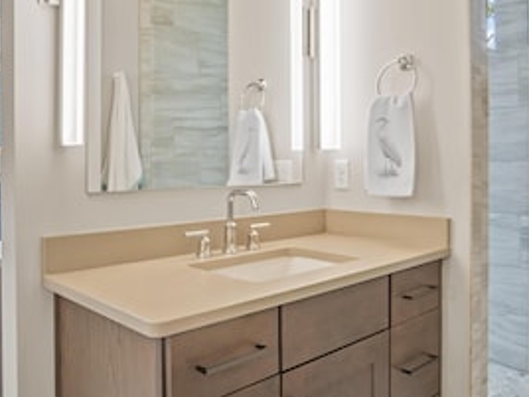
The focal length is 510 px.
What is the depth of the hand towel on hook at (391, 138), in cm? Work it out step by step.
Edges: (391, 94), (390, 198)
Real size: about 38.6 cm
Apparent size = sqrt((391 - 390)^2 + (198 - 94)^2) = 104 px
Depth = focal length * real size / apparent size = 510 * 38.6 / 104 = 189.3 cm
